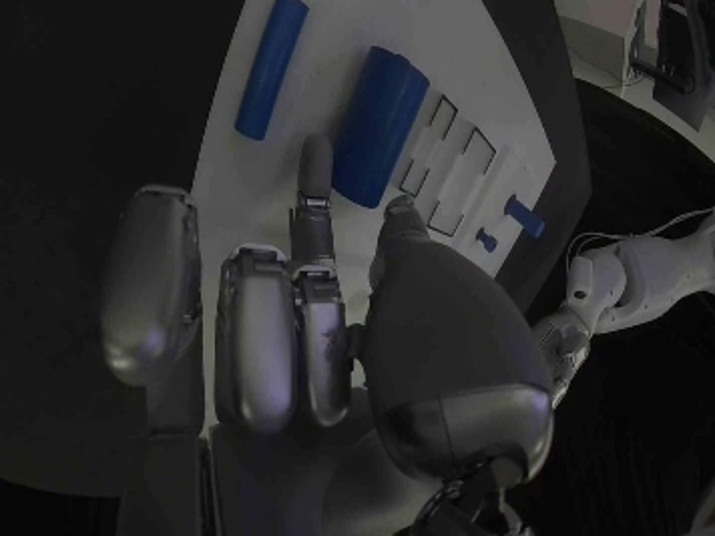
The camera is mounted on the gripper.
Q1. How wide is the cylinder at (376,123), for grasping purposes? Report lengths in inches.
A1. Around 1.2 inches

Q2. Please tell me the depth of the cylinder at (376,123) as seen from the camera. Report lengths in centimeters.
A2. Around 12.0 centimeters

